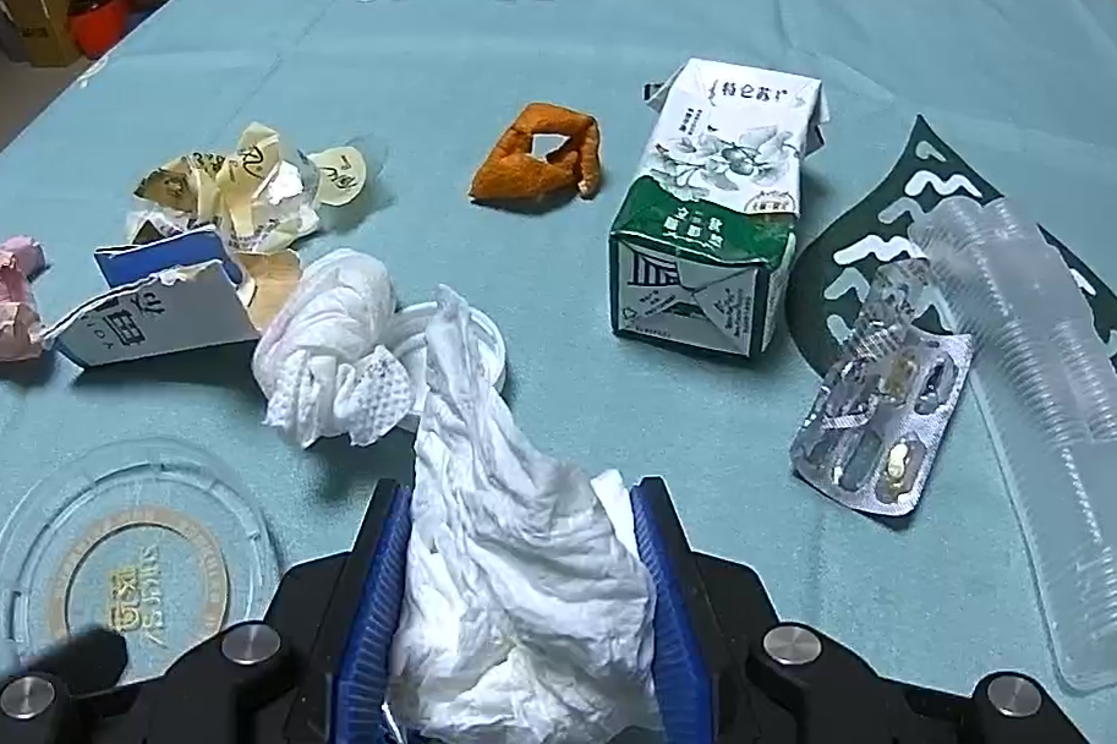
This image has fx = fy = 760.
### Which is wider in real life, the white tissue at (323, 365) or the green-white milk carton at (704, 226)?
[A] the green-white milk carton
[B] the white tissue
[A]

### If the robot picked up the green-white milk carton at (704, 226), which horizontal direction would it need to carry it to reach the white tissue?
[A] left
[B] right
[A]

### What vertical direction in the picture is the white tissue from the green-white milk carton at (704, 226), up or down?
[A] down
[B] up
[A]

